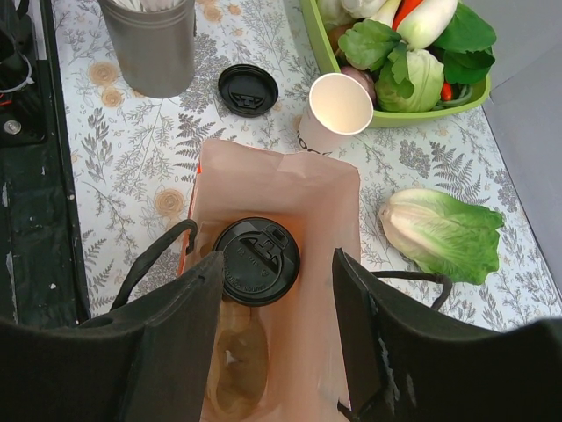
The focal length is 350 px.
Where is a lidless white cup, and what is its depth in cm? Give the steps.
Location: (338, 110)
Edges: (306, 106), (367, 125)
Apparent span = √((367 − 306)² + (125 − 106)²) = 64 px
Actual span ≈ 8.5 cm
Depth = focal length × actual span ÷ apparent span = 350 × 8.5 ÷ 64 = 46.5 cm
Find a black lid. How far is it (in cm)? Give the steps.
Location: (262, 258)
Edges: (248, 218), (269, 302)
Apparent span = √((269 − 248)² + (302 − 218)²) = 87 px
Actual span ≈ 8.5 cm
Depth = focal length × actual span ÷ apparent span = 350 × 8.5 ÷ 87 = 34.2 cm
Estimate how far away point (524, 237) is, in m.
0.597
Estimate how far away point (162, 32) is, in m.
0.389
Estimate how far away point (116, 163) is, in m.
0.465
